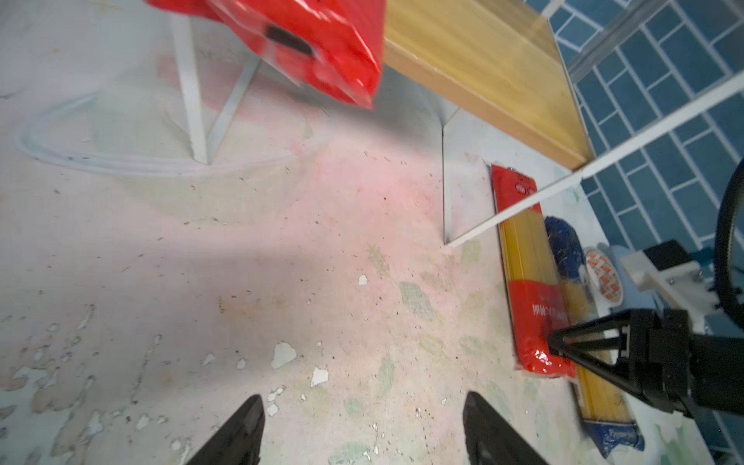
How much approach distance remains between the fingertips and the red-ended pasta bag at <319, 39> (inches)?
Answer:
2.0
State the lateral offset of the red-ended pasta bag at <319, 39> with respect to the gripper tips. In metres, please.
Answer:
0.016 to the left
